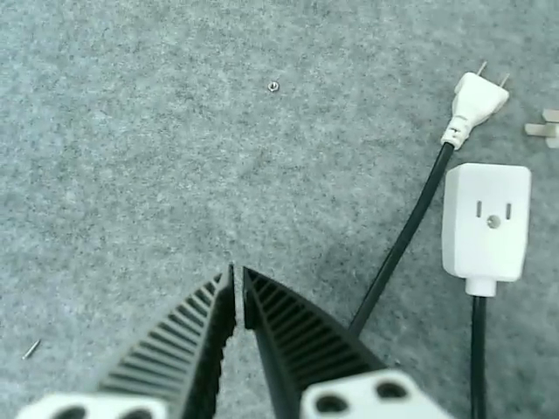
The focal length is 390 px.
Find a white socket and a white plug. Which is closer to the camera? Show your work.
White socket: at (486, 219), depth ≈ 16.6 cm
White plug: at (476, 97), depth ≈ 19.0 cm
Depths: 16.6 < 19.0
Closer to the camera: white socket
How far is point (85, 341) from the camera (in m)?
0.182
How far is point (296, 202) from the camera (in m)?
0.194
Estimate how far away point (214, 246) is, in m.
0.191
